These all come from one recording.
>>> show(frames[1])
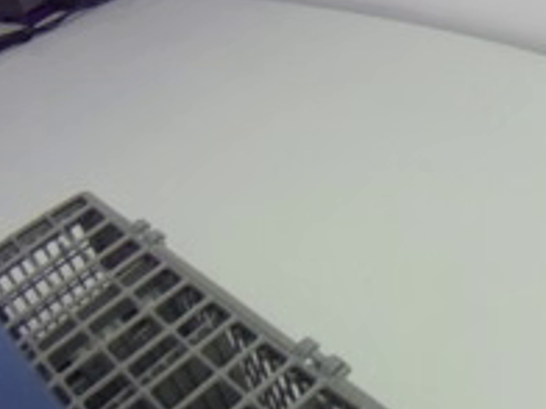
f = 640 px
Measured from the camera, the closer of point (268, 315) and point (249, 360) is point (249, 360).
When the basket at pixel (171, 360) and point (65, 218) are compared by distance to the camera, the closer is the basket at pixel (171, 360).
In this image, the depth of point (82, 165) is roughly 54.6 centimeters.
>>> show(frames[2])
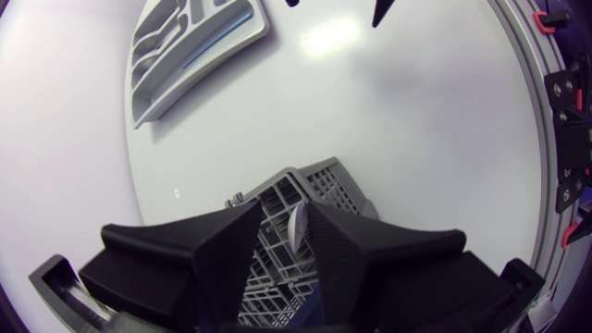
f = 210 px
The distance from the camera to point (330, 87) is 23.3 centimeters.
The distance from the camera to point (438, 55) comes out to 17.0 centimeters.
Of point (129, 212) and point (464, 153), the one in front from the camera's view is point (464, 153).
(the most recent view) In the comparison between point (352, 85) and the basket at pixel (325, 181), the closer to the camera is the basket at pixel (325, 181).
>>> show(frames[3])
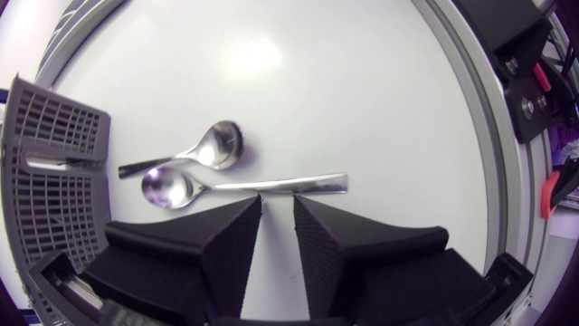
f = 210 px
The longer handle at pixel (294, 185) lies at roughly 11.2 centimeters from the camera.
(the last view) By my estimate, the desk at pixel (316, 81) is 11.8 centimeters from the camera.
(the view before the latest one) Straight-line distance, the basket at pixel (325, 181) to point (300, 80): 13.9 centimeters.
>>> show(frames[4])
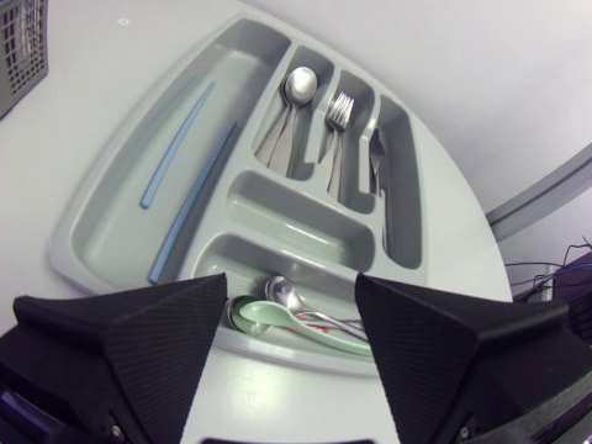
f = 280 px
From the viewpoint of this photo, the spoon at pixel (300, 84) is 32.0 centimeters away.
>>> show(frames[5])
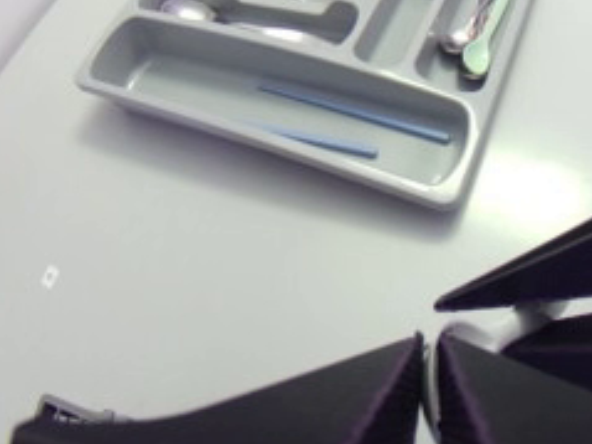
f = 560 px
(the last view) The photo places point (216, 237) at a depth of 44.2 centimeters.
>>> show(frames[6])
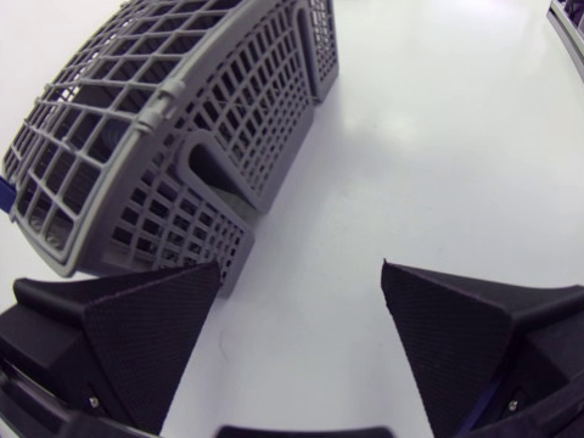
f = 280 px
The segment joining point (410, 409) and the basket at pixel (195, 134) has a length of 18.2 centimeters.
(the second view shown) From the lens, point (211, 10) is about 26.0 centimeters away.
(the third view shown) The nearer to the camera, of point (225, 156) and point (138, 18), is point (225, 156).
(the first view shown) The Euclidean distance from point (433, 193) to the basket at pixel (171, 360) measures 26.5 centimeters.
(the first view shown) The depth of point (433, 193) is 41.8 centimeters.
